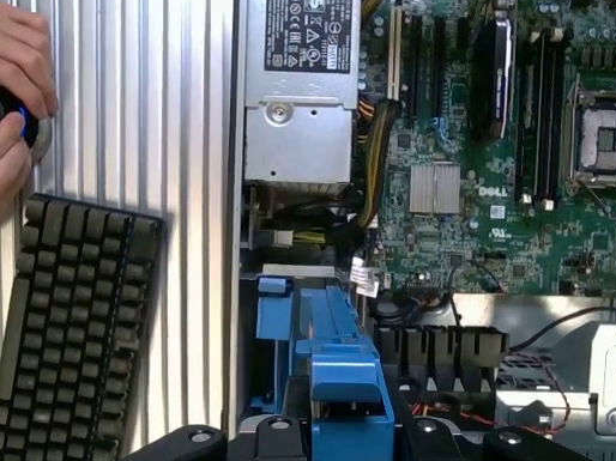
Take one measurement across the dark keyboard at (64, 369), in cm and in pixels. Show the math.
Real span ≈ 12.0 cm
Edges: (1, 359), (130, 381)
Span in pixels = √((130 − 1)² + (381 − 359)²) = 131 px
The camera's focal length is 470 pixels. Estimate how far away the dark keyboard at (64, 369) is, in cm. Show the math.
Distance = focal length × real span ÷ span in pixels = 470 × 12.0 ÷ 131 = 43.1 cm
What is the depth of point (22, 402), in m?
0.429
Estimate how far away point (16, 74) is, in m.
0.401
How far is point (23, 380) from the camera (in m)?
0.429
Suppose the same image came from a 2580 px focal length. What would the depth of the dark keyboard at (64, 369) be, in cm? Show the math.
Distance = focal length × real span ÷ span in pixels = 2580 × 12.0 ÷ 131 = 236.3 cm
